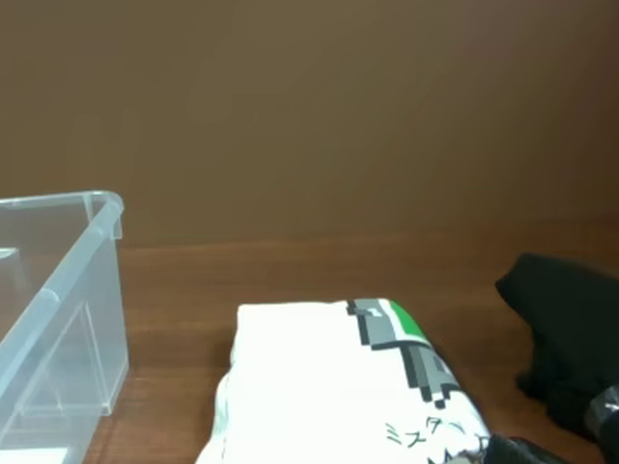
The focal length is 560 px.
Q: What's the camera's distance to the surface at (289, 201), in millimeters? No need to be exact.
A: About 617 millimetres
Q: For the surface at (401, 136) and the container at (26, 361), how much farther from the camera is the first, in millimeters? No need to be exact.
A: About 358 millimetres
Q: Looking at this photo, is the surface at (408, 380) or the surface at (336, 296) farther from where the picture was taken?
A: The surface at (336, 296)
